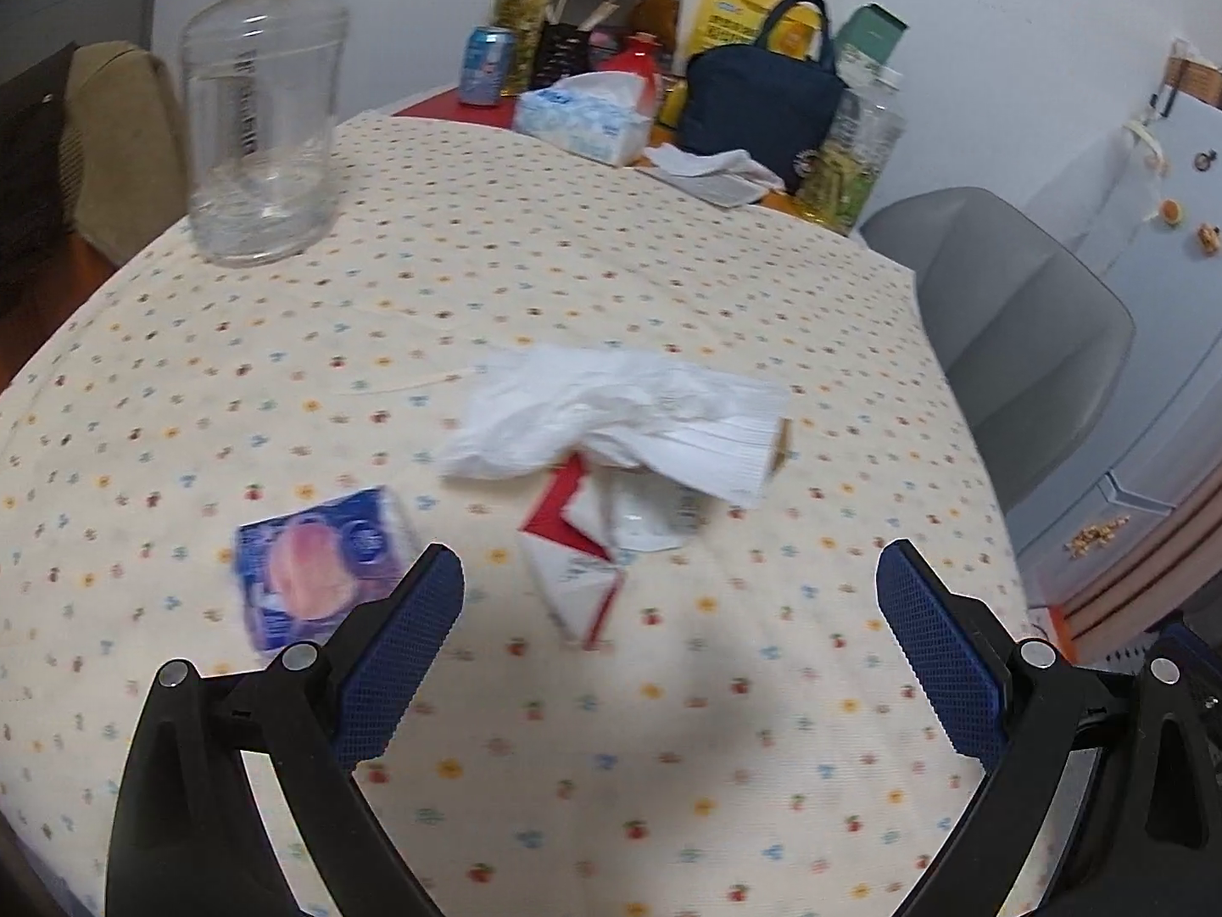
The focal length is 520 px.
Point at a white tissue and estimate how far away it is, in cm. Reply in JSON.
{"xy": [702, 427], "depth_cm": 21.1}
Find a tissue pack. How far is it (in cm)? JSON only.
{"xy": [584, 124], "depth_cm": 49.7}
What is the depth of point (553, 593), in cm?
18.6
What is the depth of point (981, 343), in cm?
66.9
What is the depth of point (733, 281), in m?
0.422
